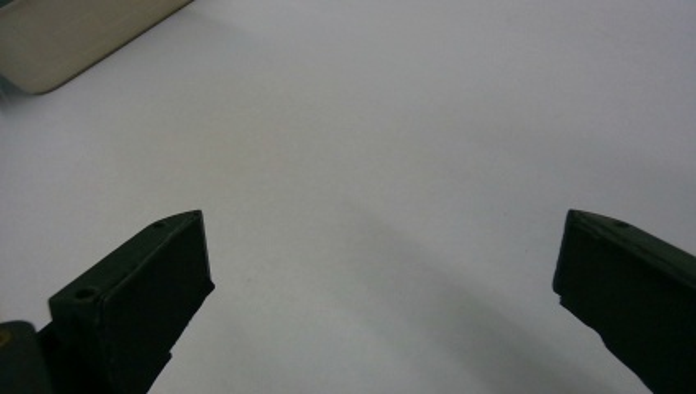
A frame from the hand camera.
(1) Distance of the beige tub near x=73, y=40 from the lens?
A) 130.9 cm B) 16.8 cm C) 33.3 cm D) 66.1 cm
Solution: C
(2) Distance of the surface at x=361, y=173 from the lens?
A) 19.2 cm B) 86.0 cm C) 31.6 cm D) 52.2 cm
Solution: A
(3) Distance of the surface at x=268, y=373 from the lens?
A) 42.1 cm B) 72.5 cm C) 24.4 cm D) 14.2 cm
Solution: D
(4) Distance of the surface at x=521, y=28 from the lens?
A) 23.2 cm B) 14.7 cm
Solution: A
(5) Distance of the surface at x=590, y=69 from the lens?
A) 9.3 cm B) 19.6 cm
Solution: B
